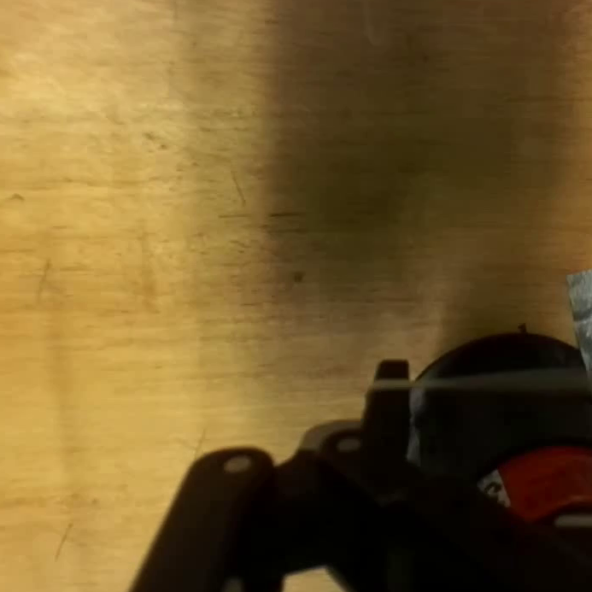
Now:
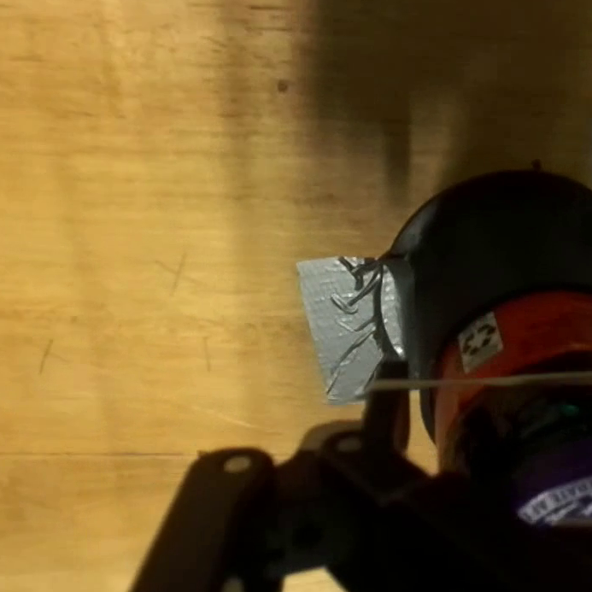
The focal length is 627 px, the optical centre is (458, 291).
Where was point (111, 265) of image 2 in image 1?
[134, 446]
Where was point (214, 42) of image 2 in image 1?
[240, 244]
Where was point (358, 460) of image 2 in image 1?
on the gripper
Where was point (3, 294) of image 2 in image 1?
[28, 481]
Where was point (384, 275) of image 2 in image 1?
hidden
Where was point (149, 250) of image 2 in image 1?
[171, 429]
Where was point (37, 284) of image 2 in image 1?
[62, 469]
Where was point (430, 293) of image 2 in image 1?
[436, 453]
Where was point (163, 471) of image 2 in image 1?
out of view
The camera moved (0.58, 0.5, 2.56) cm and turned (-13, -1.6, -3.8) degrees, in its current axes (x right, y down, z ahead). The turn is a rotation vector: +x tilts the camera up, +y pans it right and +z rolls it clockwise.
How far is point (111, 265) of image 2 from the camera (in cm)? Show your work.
Same point in image 1: (134, 446)
Lens distortion: small
With the camera's turn undone = (134, 446) rotated by (13, 1.6, 3.8) degrees = (159, 280)
Shift in x = 159 - 111 = 48 px
Pixels from centre = 159 - 458 = -299 px
Depth = (focal length * move right - pixels from centre * move ahead) / shift = (627 * 0.58 - (-299) * 2.56) / 48 = (363.66 - (-765.44)) / 48 = 1129.1 / 48 = 23.5 cm
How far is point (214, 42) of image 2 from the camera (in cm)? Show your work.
Same point in image 1: (240, 244)
Lens distortion: small
With the camera's turn undone = (240, 244) rotated by (13, 1.6, 3.8) degrees = (258, 82)
Shift in x = 258 - 214 = 44 px
Pixels from centre = 258 - 458 = -200 px
Depth = (focal length * move right - pixels from centre * move ahead) / shift = (627 * 0.58 - (-200) * 2.56) / 44 = (363.66 - (-512)) / 44 = 875.66 / 44 = 19.9 cm
